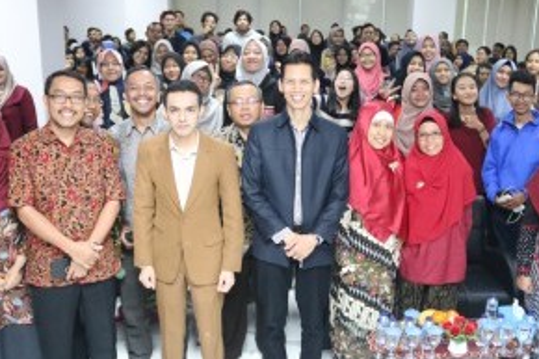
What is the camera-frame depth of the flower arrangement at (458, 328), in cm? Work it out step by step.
Opposite edges: (442, 327), (477, 327)
Real size across the line of sight ≈ 14.5 cm
Size in the image = 477 − 442 = 35 px
Focal length ≈ 660 px
Distance = focal length × real size ÷ size in the image = 660 × 14.5 ÷ 35 = 273.4 cm
